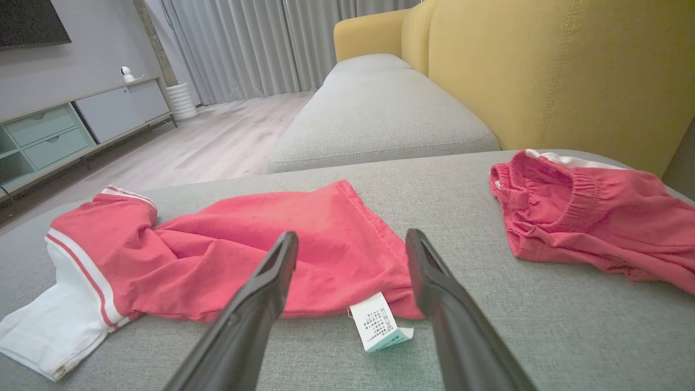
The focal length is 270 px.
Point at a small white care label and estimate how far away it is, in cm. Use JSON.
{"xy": [378, 320], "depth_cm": 17.7}
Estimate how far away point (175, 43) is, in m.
3.272
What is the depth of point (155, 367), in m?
0.190
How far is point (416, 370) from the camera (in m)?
0.167
